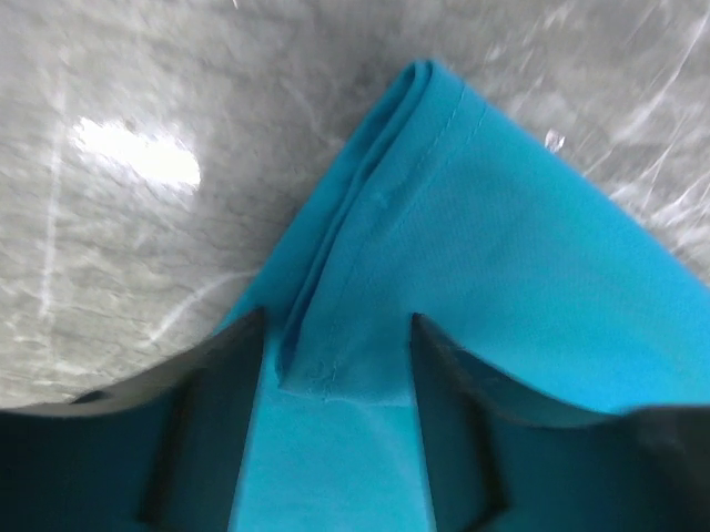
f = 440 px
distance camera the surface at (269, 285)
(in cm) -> 14.8 cm
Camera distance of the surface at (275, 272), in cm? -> 14.6 cm
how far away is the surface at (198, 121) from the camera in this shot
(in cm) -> 12.3 cm
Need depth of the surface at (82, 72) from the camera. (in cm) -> 11.4 cm
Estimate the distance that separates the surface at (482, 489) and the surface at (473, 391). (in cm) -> 1.9 cm
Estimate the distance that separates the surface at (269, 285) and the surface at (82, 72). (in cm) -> 8.0 cm
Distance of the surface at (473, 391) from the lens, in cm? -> 8.1 cm
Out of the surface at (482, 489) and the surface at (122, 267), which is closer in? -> the surface at (482, 489)
